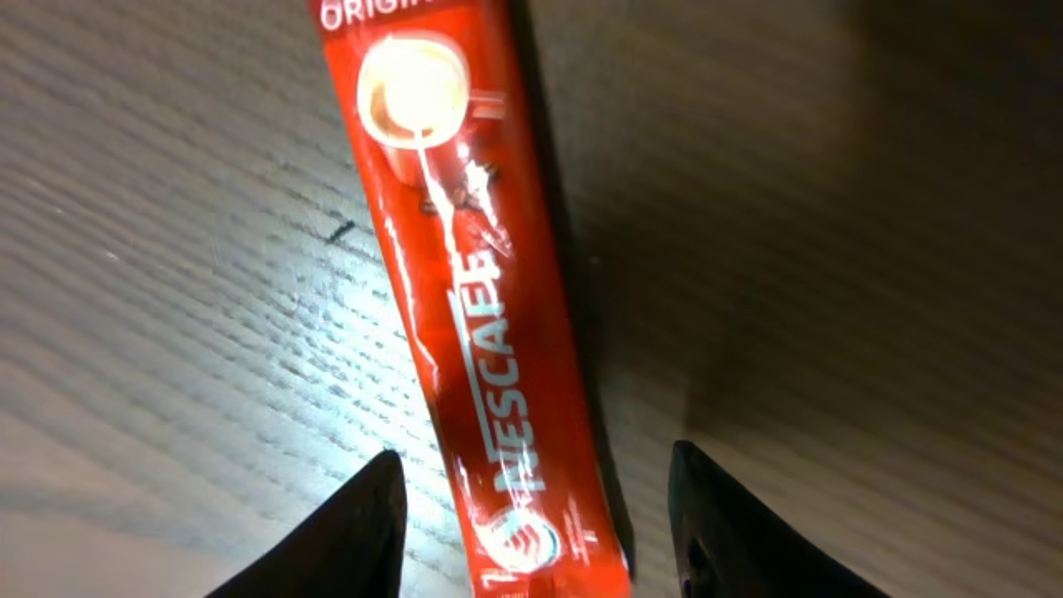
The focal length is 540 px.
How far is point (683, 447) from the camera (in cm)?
9.4
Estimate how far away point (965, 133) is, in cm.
8.5
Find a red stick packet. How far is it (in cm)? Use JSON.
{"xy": [419, 52], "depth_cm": 8.2}
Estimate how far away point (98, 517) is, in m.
0.131
